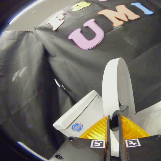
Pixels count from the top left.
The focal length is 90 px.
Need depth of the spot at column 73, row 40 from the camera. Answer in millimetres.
About 750 mm
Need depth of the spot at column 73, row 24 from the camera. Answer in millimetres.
About 704 mm
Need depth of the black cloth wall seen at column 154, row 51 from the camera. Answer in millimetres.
About 487 mm
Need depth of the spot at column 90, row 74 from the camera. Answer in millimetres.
About 732 mm
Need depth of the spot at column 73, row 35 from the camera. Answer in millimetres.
About 738 mm
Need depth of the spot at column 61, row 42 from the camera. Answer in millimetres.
About 807 mm
